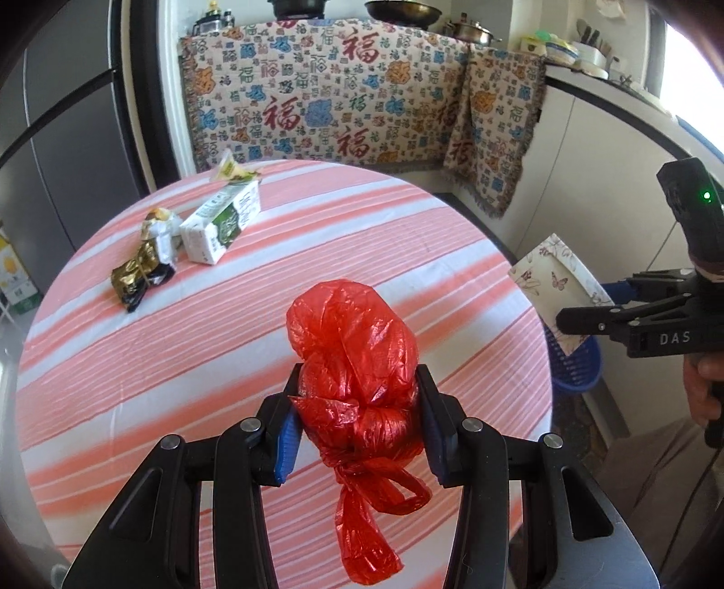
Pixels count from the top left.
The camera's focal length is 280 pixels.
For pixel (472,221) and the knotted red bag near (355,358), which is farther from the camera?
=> pixel (472,221)
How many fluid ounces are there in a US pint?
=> There are 16 US fluid ounces in a US pint.
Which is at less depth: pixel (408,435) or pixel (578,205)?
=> pixel (408,435)
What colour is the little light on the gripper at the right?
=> The little light is green.
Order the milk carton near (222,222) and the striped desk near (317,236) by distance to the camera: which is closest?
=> the milk carton
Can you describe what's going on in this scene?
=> A gripper is holding a knotted plastic bag over a round table with a striped cloth, while another hand-held gripper on the right holds a floral-patterned item. A carton and some crumpled wrappers sit on the far side of the table. Behind it is what looks like a kitchen, with pans above a patterned cloth hanging.
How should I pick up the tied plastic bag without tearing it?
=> Gently, gripping around its middle.
